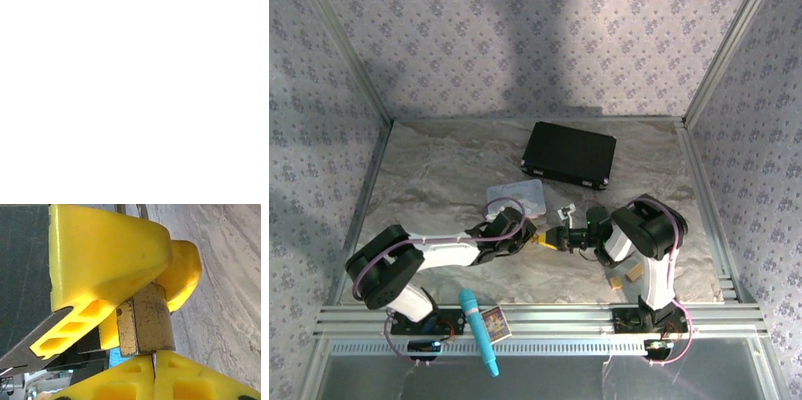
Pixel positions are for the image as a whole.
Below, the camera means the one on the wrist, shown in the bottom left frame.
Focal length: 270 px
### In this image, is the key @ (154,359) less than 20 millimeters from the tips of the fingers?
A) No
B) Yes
B

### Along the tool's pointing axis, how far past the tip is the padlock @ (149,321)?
5 millimeters

